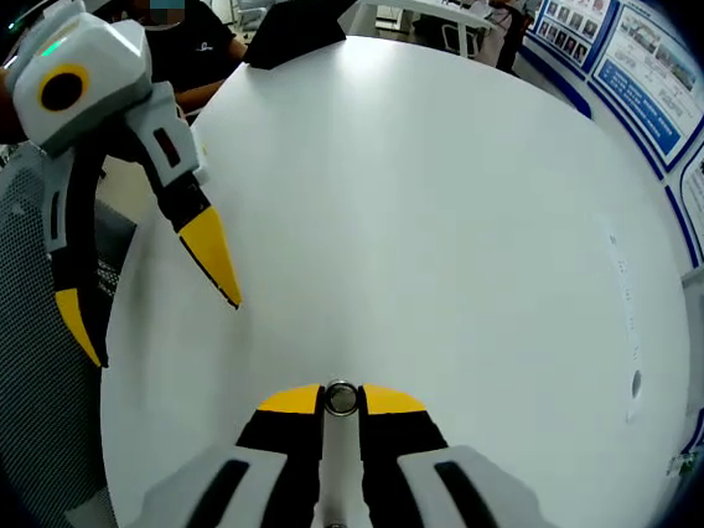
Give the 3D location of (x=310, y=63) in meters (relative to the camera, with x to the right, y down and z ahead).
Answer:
(-0.063, -0.320, 0.326)

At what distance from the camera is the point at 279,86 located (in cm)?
28.8

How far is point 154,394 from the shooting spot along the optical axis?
131mm

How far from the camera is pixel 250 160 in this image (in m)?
0.22

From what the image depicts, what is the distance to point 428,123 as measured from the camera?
26.9cm

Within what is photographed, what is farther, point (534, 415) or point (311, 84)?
point (311, 84)

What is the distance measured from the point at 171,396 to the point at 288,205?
173 mm

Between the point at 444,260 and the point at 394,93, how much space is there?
0.25 metres

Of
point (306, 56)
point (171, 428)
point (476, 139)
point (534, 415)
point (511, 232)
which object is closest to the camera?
point (171, 428)

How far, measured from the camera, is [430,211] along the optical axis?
0.21 m

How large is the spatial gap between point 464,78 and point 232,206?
448mm

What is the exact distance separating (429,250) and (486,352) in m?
0.09

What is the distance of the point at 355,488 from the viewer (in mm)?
122

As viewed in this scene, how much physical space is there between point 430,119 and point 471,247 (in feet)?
0.58

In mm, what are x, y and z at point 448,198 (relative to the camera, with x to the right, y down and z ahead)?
(87, -58, 221)

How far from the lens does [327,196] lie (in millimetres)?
210

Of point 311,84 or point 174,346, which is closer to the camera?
point 174,346

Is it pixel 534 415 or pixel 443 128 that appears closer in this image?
pixel 534 415

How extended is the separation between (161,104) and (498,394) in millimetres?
276

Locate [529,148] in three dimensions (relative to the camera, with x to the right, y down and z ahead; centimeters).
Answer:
(25.5, -16.4, 28.3)

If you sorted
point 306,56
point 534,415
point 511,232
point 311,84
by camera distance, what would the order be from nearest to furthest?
1. point 534,415
2. point 511,232
3. point 311,84
4. point 306,56

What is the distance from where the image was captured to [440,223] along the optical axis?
0.683 ft

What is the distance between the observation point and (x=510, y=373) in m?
0.16
